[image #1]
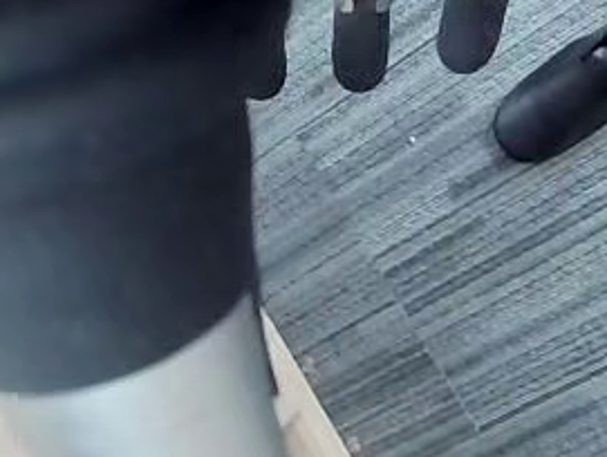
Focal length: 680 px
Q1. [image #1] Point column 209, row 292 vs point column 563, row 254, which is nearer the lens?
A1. Point column 209, row 292

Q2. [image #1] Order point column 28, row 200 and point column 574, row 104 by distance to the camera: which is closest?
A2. Point column 28, row 200

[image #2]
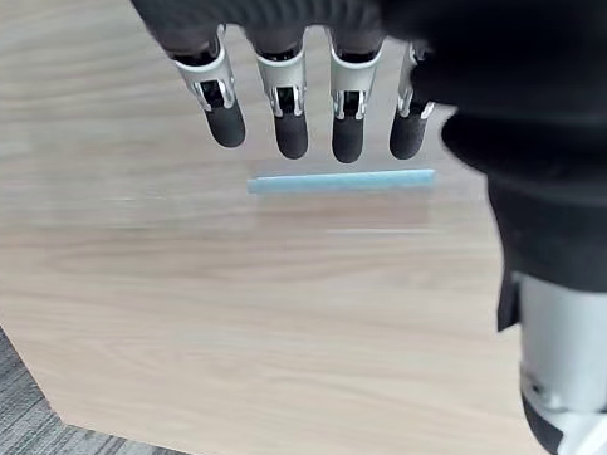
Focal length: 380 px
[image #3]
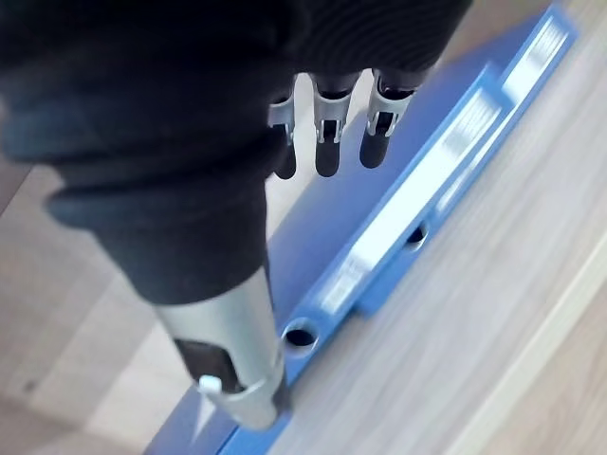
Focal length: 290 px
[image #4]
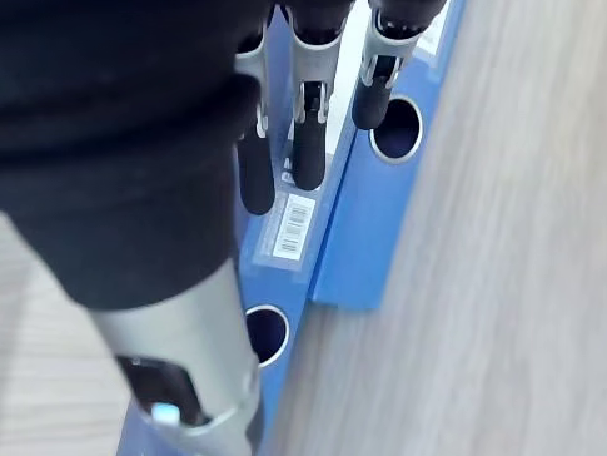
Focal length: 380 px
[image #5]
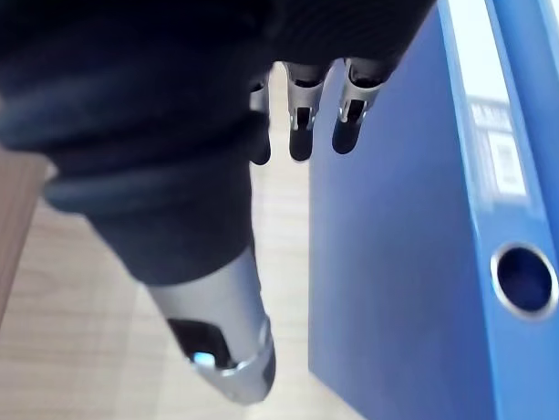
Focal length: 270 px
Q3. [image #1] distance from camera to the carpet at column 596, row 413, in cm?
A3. Approx. 57.3 cm

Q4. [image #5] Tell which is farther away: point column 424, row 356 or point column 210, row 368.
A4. Point column 424, row 356

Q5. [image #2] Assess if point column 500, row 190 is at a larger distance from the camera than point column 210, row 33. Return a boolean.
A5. False

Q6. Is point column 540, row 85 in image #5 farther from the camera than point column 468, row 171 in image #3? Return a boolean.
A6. False

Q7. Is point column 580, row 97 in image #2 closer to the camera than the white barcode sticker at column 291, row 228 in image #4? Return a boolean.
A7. True

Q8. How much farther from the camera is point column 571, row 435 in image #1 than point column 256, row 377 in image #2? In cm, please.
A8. 10.9 cm

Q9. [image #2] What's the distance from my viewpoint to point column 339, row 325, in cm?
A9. Approx. 38.6 cm

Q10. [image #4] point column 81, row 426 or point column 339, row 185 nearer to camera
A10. Point column 339, row 185

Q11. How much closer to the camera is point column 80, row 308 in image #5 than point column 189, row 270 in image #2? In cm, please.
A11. 16.1 cm

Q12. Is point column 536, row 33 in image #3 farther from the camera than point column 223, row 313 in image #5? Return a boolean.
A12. True

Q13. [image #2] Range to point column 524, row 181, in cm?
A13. Approx. 8.1 cm

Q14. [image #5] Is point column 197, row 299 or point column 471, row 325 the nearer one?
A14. Point column 197, row 299

